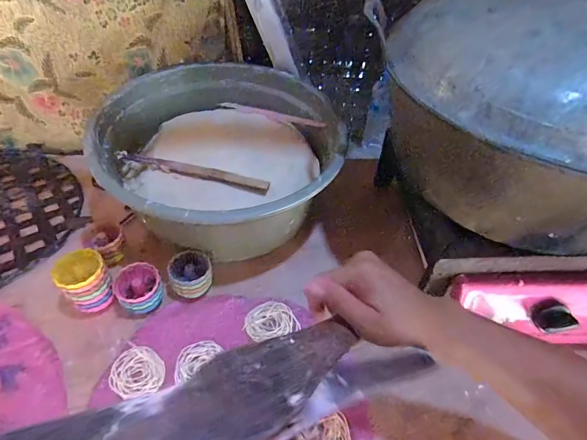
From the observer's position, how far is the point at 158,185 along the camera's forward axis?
571 millimetres

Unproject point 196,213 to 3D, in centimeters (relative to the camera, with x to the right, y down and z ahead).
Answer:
(-12.4, -0.8, 46.6)

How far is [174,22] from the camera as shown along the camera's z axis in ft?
2.16

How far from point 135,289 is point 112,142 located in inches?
10.51

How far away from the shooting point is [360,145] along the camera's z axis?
0.96m

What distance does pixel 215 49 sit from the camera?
71.8cm

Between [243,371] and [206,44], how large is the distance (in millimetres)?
663

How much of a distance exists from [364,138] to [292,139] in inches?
14.06

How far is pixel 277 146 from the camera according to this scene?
62.7 cm

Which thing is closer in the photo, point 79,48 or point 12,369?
point 12,369

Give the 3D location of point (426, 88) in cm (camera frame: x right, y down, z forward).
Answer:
(14.6, -14.4, 39.9)

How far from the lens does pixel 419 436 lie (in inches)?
18.12

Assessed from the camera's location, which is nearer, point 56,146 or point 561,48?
point 561,48

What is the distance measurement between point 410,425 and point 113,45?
31.32 inches

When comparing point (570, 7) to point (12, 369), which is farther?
point (12, 369)

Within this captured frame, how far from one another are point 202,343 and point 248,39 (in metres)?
0.61

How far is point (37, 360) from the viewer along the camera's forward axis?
1.596 feet

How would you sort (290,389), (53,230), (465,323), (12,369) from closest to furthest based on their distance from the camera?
(290,389)
(465,323)
(12,369)
(53,230)

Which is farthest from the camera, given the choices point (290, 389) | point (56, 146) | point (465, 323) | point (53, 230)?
point (56, 146)

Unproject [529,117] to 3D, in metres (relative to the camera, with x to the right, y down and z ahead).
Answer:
(0.218, -0.095, 0.338)

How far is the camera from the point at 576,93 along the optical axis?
0.33m

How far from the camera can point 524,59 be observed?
13.83 inches

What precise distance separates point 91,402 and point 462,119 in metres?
0.55
